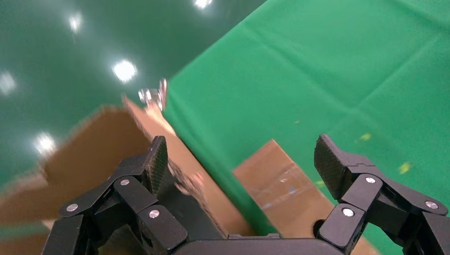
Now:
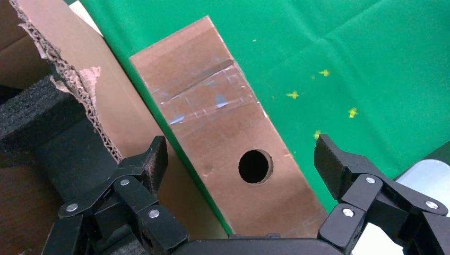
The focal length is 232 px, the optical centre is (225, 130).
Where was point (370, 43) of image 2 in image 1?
[400, 104]
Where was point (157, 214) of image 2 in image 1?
on the gripper
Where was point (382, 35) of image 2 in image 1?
[409, 95]
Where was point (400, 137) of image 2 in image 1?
out of view
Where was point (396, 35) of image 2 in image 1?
[423, 92]
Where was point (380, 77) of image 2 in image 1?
[421, 130]
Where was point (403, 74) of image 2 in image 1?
[444, 124]
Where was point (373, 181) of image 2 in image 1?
on the gripper
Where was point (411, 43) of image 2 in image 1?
[441, 97]
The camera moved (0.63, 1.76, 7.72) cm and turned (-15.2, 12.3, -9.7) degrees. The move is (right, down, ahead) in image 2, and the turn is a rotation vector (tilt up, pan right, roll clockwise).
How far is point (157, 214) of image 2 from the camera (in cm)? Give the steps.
Same point in image 1: it moves with the camera, so can't triangulate
Estimated depth: about 8.6 cm
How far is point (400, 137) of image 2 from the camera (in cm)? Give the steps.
Same point in image 1: out of view, so can't triangulate
Estimated depth: about 29.8 cm
